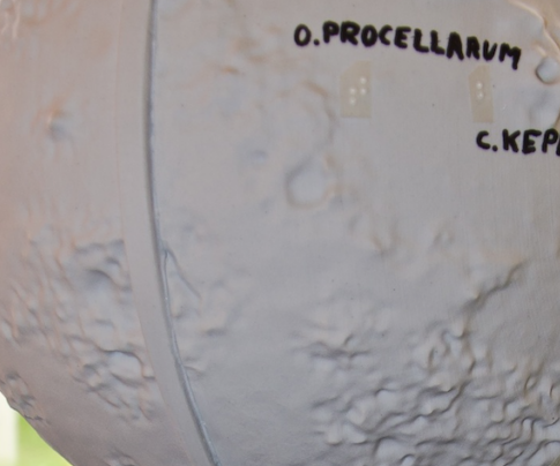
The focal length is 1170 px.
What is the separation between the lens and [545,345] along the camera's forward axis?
95cm

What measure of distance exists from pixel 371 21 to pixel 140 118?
19cm

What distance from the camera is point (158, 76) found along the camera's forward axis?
0.89 m

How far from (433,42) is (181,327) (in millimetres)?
292

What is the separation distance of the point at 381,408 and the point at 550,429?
6.6 inches

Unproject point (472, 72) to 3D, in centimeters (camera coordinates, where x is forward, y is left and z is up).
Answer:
(89, -15, 12)

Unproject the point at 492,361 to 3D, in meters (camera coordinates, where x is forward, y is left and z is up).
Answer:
(0.93, -0.17, -0.10)

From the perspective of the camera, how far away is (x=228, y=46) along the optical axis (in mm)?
879

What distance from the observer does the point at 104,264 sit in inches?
36.1

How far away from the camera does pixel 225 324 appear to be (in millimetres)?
899

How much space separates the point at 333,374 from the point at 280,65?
24cm

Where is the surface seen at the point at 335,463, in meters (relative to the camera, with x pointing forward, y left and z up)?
(0.95, -0.04, -0.18)

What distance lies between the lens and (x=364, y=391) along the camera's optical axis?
916mm

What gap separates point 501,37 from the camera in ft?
2.96

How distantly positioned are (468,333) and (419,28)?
0.24 m

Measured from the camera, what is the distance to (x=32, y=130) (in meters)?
0.94

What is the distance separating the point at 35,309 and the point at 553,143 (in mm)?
441

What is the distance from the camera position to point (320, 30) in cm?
87
